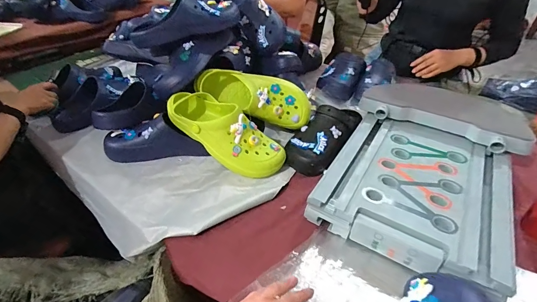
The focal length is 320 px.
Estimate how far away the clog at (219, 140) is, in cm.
71.9
